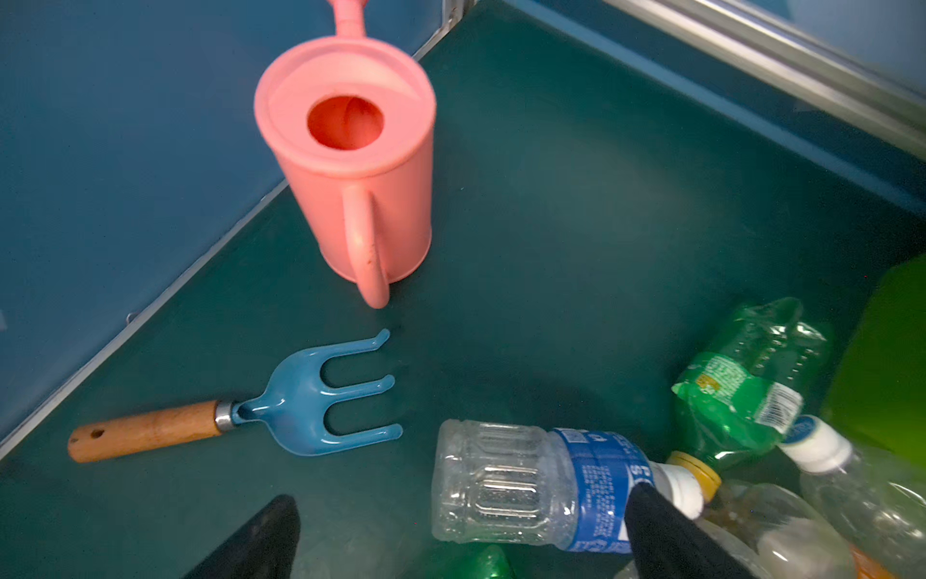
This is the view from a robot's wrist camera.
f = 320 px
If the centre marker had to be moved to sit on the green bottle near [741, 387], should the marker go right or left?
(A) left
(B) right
B
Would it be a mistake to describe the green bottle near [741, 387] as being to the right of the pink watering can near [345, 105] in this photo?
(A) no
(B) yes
A
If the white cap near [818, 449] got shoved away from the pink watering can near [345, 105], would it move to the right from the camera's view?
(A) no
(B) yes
B
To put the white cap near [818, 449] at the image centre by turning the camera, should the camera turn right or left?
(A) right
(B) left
A
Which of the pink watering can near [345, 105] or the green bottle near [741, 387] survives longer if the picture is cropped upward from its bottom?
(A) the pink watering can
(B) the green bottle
A
